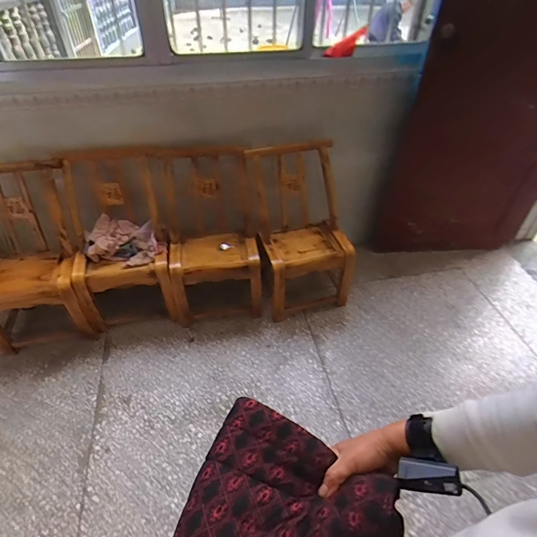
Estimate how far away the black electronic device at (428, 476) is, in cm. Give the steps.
Opposite edges: (395, 475), (462, 484)
Real size ≈ 8.2 cm
Size in pixels = √((462 − 395)² + (484 − 475)²) = 68 px
Focal length ≈ 360 px
Depth = focal length × real size / size in pixels = 360 × 8.2 / 68 = 43.4 cm
